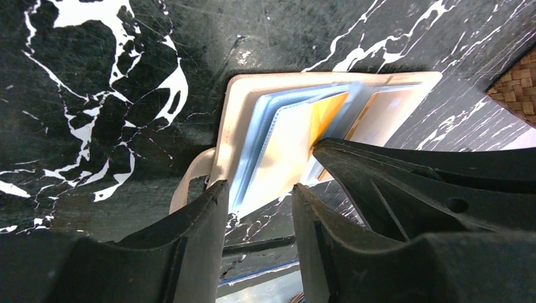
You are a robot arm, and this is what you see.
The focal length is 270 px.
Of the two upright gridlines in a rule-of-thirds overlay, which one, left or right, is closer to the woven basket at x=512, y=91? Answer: right
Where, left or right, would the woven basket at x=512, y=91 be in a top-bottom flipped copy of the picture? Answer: right
